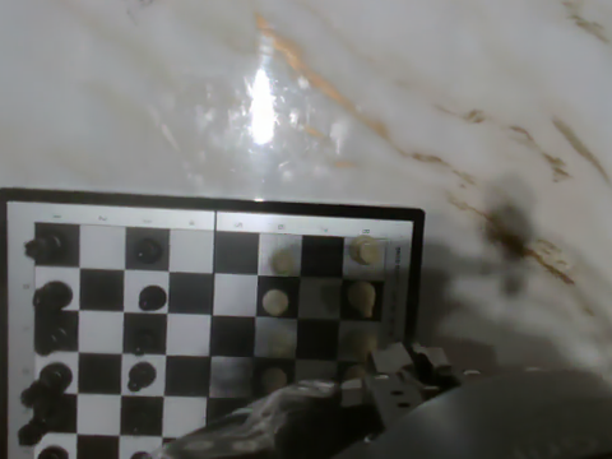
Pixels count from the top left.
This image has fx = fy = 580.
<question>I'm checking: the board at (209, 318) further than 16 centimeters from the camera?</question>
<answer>Yes</answer>
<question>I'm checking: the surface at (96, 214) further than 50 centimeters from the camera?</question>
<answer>No</answer>
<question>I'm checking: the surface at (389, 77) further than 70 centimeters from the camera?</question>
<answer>No</answer>
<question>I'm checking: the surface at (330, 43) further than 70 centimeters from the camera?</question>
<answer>No</answer>
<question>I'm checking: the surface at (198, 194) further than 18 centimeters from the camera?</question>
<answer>Yes</answer>
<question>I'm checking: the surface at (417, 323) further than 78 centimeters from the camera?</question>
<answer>No</answer>
